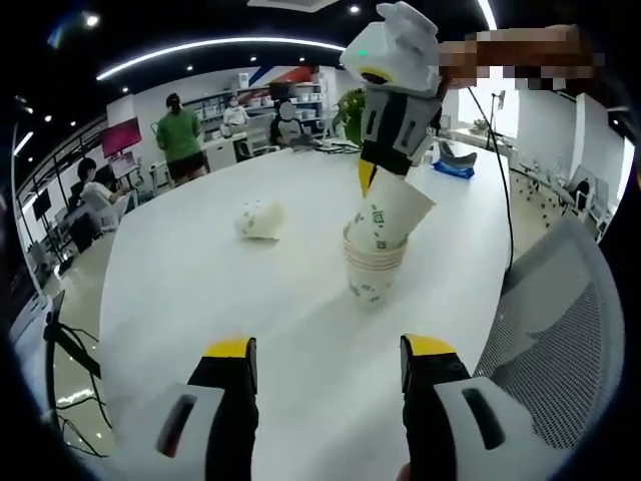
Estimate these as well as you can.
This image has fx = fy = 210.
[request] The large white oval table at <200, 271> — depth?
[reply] I'd say 13.9 in.
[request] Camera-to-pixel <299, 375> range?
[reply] Approximately 8.0 in.
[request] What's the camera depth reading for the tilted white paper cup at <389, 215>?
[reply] It's 7.7 in away.
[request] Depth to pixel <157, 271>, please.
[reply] 13.9 in from the camera.
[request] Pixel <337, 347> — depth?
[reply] 9.1 in, roughly.
